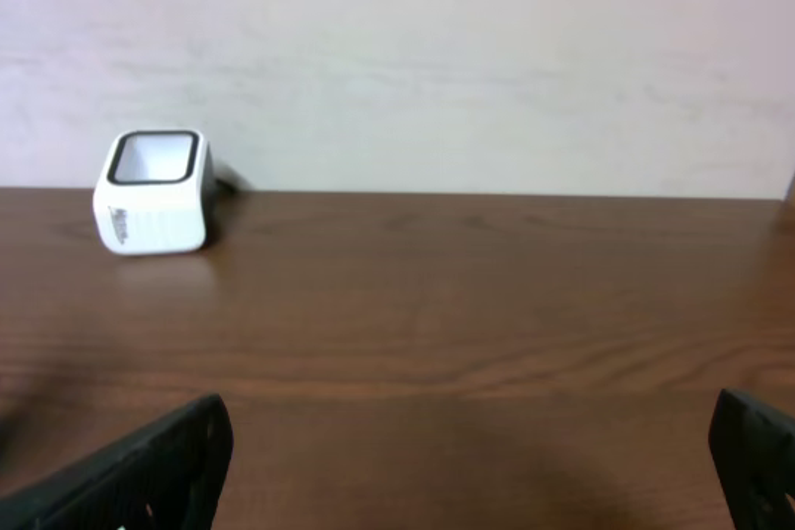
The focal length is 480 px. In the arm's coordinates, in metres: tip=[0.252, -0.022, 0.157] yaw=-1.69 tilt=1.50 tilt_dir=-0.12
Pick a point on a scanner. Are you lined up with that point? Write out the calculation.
Scanner: pixel (152, 192)
Spot straight below the gripper: below the image
Error right in the image ≈ -0.277 m
Error up in the image ≈ 0.332 m
Image right, in the arm's axes = (cos(yaw), sin(yaw)) = (cos(-1.69), sin(-1.69)) = (-0.119, -0.993)
Image up, in the arm's axes = (-sin(yaw), cos(yaw)) = (0.993, -0.119)
Move = error right × image right + error up × image up = -0.277 × (-0.119, -0.993) + 0.332 × (0.993, -0.119) = (0.363, 0.236) m
New position = tip + move = (0.252, -0.022) + (0.363, 0.236) = (0.615, 0.214) m
Distance to move = √(0.363² + 0.236²) = 0.433 m
Lined up (within 0.02 m)? 0.433 ≥ 0.02, so no
